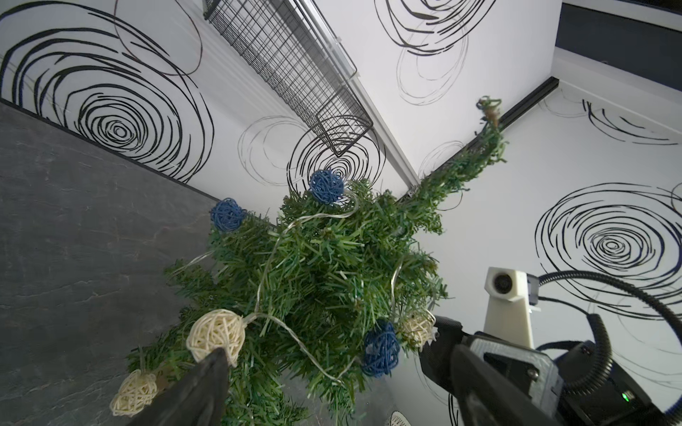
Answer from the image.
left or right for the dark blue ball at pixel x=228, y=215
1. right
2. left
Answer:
2.
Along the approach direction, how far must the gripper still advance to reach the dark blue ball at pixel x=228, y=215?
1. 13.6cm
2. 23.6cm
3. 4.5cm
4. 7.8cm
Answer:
1.
